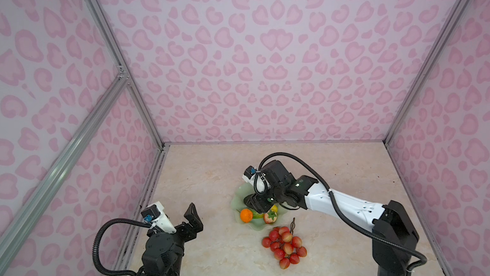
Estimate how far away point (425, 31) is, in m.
0.865
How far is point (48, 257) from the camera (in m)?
0.629
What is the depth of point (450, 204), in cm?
88.7
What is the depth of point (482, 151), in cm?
74.8
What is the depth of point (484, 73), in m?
0.740
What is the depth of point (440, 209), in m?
0.937
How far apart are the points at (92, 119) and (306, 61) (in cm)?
78.7
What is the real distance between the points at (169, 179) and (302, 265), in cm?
68.2
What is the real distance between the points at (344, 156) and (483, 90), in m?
0.556
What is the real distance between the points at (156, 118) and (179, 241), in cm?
74.9
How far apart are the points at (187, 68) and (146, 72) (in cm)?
16.9
